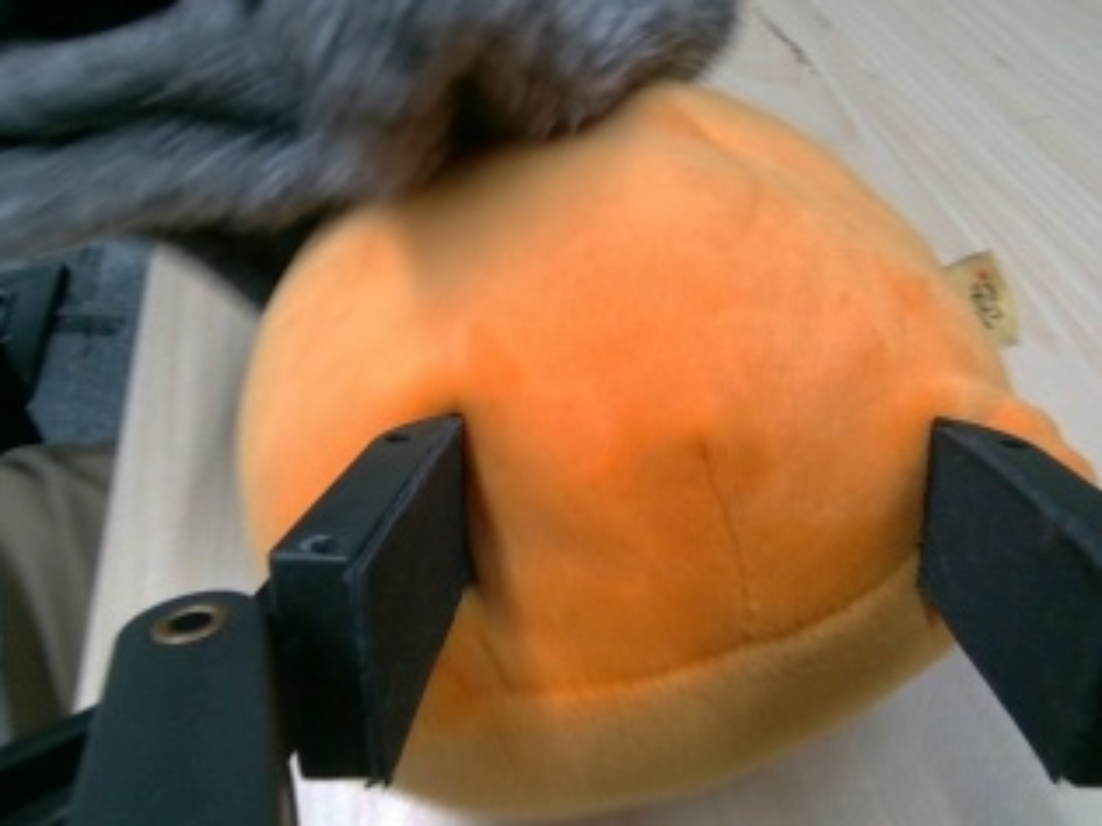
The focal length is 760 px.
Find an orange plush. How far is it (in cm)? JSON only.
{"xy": [648, 292], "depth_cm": 9.3}
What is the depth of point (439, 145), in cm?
10.7
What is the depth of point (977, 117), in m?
0.30
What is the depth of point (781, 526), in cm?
9.2
